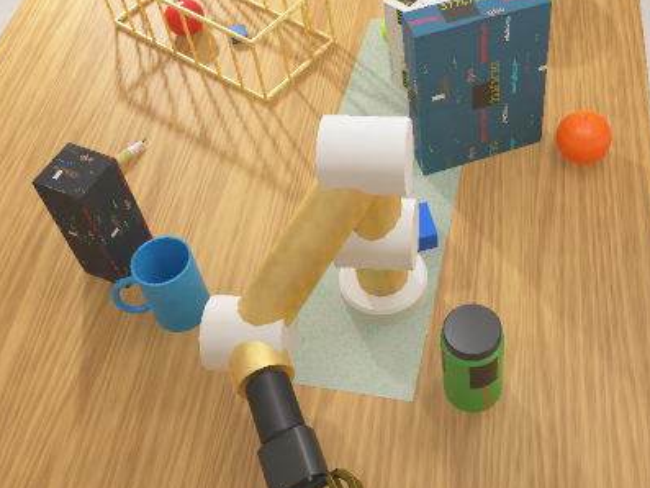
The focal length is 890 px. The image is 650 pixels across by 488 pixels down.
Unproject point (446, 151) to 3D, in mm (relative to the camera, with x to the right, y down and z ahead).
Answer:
(174, -133, 1268)

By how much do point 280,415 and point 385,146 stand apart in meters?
0.312

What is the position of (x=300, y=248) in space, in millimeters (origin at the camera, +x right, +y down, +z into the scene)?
(-26, 4, 1006)

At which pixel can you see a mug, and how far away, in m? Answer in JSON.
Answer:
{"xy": [172, 297], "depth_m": 1.137}

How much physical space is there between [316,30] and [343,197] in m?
0.621

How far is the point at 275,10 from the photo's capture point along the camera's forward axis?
1.553 metres

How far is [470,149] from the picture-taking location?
1280 millimetres

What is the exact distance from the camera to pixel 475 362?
0.977 metres

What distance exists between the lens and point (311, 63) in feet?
4.820

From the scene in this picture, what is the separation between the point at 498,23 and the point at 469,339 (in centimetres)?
41.0

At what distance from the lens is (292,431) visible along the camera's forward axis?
3.226 feet

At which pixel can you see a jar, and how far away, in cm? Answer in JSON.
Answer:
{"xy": [472, 357], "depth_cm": 96.8}

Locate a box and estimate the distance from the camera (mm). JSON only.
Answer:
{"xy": [94, 210], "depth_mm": 1129}

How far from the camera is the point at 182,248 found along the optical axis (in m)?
1.164

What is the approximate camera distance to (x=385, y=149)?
938 millimetres

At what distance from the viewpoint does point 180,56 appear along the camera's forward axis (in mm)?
1511
